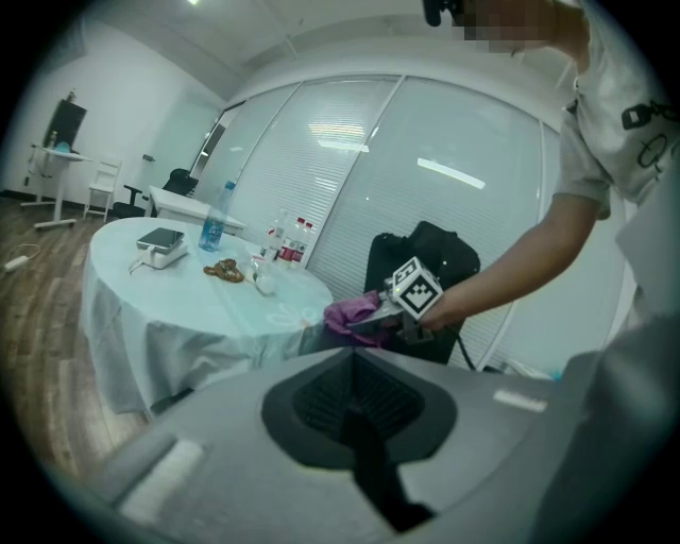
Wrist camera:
Give the pixel coordinates of any cloth.
=> [350, 313]
